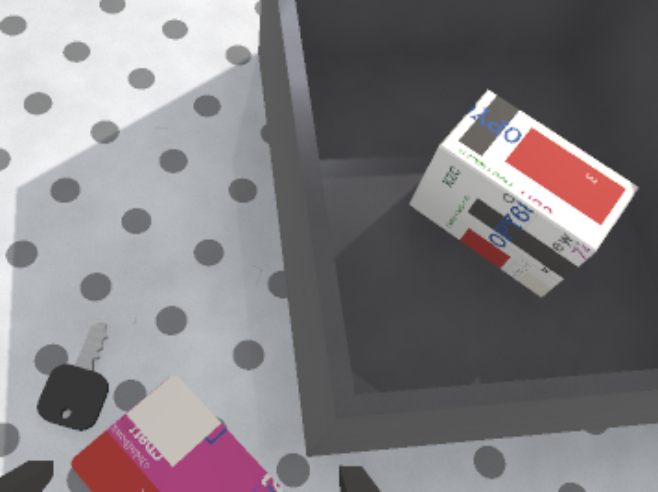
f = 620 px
TCP correction for the box at (520, 194): 11.5 centimeters to the right, 7.4 centimeters up.
the spot at pixel (168, 367) height off gripper centerline, wrist view: 0.3 centimeters up.
finger alignment to the bin at (467, 317): 10.3 centimeters to the right, 2.1 centimeters up.
